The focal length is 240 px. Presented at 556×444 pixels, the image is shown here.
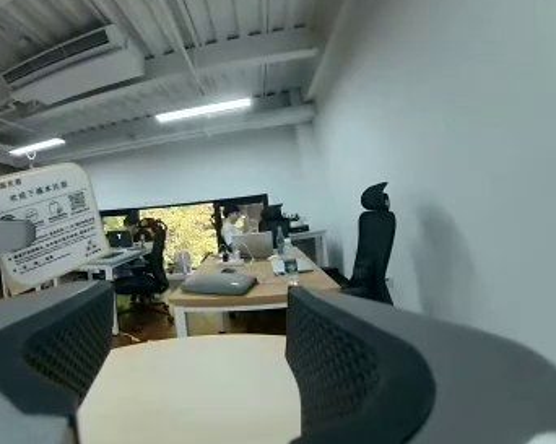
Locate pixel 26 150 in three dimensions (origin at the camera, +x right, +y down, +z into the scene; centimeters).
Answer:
(-351.3, -87.5, 220.3)

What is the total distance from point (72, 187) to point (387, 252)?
155.5cm

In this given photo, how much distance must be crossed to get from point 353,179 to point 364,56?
1201 millimetres

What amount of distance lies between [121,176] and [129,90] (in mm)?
2171

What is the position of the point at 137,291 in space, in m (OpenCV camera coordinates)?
(-1.378, 0.780, 2.259)

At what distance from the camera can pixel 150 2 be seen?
1.287 meters

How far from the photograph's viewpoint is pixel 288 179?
157.99 inches

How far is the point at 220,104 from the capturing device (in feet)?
8.031

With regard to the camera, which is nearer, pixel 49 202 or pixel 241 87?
pixel 49 202

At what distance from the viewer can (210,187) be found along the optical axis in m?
3.942

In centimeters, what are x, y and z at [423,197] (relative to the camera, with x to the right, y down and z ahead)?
(90.7, -11.9, 152.8)

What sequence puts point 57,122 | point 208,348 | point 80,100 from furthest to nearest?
point 57,122 → point 80,100 → point 208,348

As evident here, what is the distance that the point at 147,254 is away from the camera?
2716 mm

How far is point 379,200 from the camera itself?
1594 mm

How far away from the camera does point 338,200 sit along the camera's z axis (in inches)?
122.46

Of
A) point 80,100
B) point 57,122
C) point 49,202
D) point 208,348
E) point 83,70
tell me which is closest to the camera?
point 49,202

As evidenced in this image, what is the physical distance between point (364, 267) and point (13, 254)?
64.57 inches

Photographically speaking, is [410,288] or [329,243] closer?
[410,288]

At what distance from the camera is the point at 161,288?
240.1 cm

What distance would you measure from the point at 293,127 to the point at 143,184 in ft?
9.077

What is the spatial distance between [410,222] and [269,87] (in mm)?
2737

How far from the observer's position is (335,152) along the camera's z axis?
2.873m

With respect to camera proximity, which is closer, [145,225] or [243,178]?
[145,225]
